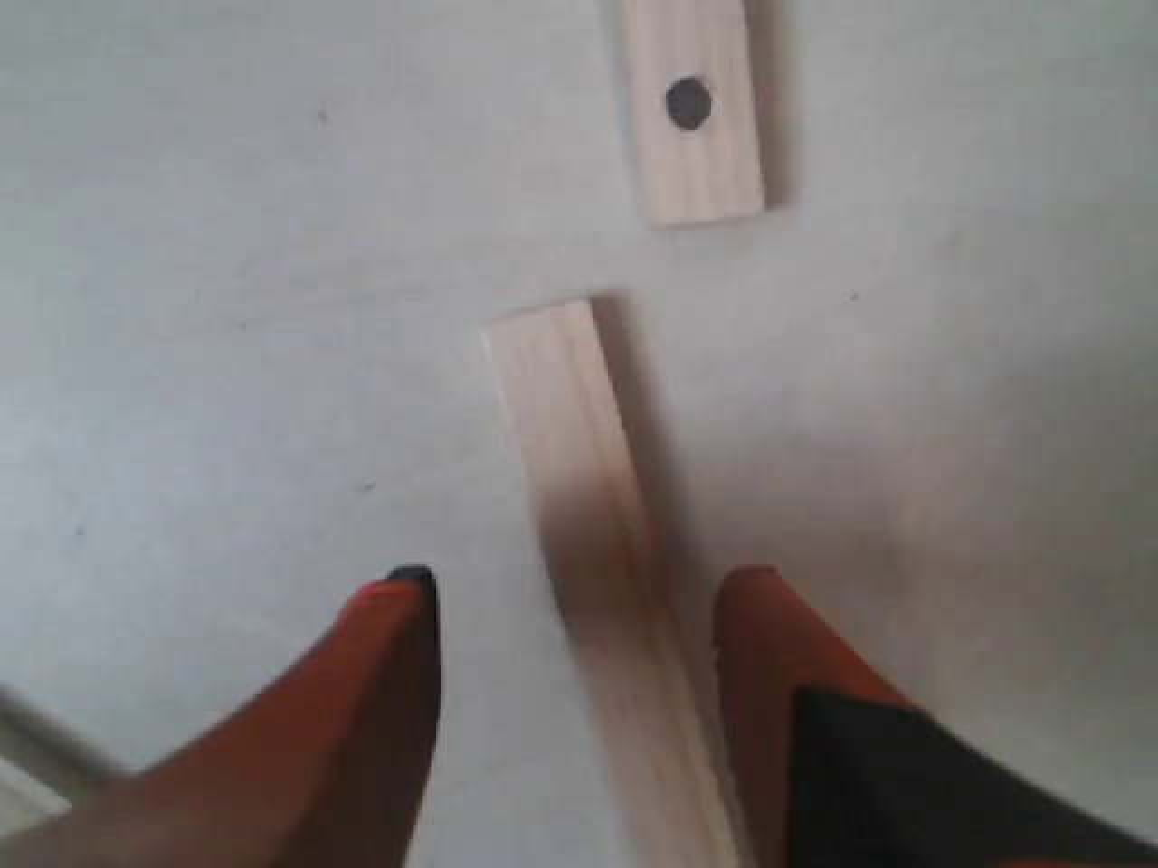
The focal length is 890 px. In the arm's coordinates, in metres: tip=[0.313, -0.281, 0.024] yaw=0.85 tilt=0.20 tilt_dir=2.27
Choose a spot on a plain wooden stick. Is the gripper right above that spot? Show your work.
Plain wooden stick: pixel (588, 543)
Going straight down, the gripper lands at: (581, 573)
Gap right in the image ~ 0.001 m
Gap up in the image ~ 0.005 m
Image right, in the arm's axes = (cos(yaw), sin(yaw)) = (cos(0.85), sin(0.85)) = (0.660, 0.751)
Image up, in the arm's axes = (-sin(yaw), cos(yaw)) = (-0.751, 0.660)
Move = gap right * image right + gap up * image up = 0.001 * (0.660, 0.751) + 0.005 * (-0.751, 0.660) = (-0.003, 0.004) m
New position = tip + move = (0.313, -0.281) + (-0.003, 0.004) = (0.310, -0.277) m
Distance to move = sqrt((-0.003)**2 + 0.004**2) = 0.005 m
Lined up (within 0.02 m)? 0.005 < 0.02, so yes
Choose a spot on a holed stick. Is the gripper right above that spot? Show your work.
Holed stick: pixel (692, 109)
Going straight down, the gripper lands at: (581, 573)
Gap right in the image ~ 0.015 m
Gap up in the image ~ 0.071 m
Image right, in the arm's axes = (cos(yaw), sin(yaw)) = (cos(0.85), sin(0.85)) = (0.660, 0.751)
Image up, in the arm's axes = (-sin(yaw), cos(yaw)) = (-0.751, 0.660)
Move = gap right * image right + gap up * image up = 0.015 * (0.660, 0.751) + 0.071 * (-0.751, 0.660) = (-0.043, 0.058) m
New position = tip + move = (0.313, -0.281) + (-0.043, 0.058) = (0.270, -0.223) m
Distance to move = sqrt((-0.043)**2 + 0.058**2) = 0.072 m
Lined up (within 0.02 m)? 0.072 >= 0.02, so no
